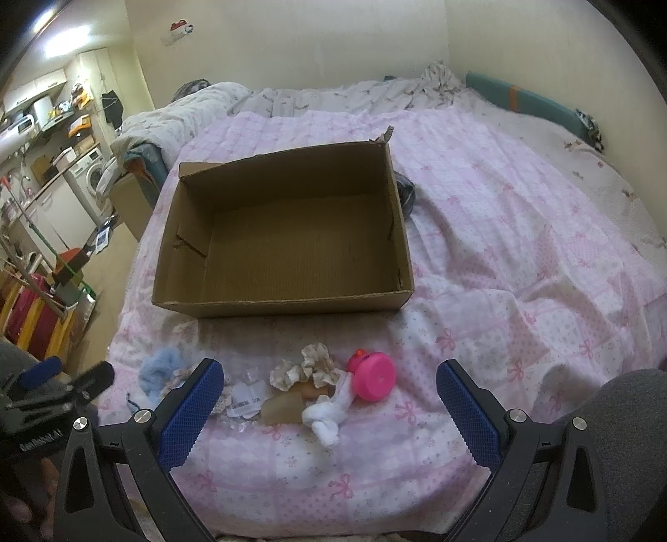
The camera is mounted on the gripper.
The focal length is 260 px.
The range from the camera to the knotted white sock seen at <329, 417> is 205 millimetres.
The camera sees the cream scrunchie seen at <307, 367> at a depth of 230 millimetres.
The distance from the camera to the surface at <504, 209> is 353 millimetres.
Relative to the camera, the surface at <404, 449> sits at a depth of 195 millimetres.
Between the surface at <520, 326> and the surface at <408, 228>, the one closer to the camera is the surface at <520, 326>.
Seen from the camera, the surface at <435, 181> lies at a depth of 434 millimetres.
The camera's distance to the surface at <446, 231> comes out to 354 millimetres.
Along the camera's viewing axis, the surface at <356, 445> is 201 millimetres out.
